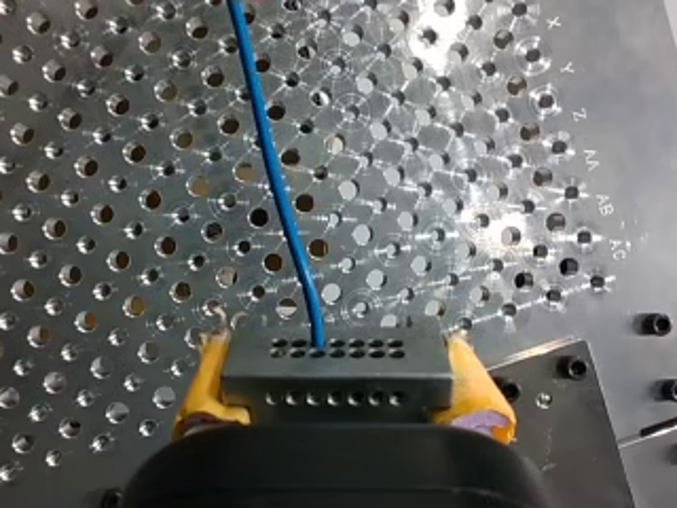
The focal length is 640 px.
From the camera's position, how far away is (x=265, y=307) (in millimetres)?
266

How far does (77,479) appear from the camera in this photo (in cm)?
26.1

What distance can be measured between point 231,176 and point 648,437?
8.37 inches

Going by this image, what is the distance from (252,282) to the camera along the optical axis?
0.871 feet

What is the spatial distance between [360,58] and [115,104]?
103 millimetres

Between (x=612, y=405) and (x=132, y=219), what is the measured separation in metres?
0.220

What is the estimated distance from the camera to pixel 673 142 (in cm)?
27.9

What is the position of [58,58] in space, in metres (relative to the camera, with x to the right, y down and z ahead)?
(-0.113, -0.079, 0.258)

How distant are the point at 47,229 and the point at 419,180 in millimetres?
155

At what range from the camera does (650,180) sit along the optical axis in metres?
0.279

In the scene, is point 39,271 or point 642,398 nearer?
point 39,271

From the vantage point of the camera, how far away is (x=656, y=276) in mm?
280

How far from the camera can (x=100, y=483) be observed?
26.2cm

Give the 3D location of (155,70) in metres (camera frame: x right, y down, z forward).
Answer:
(-0.074, -0.074, 0.261)

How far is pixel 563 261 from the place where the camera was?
27.8 cm
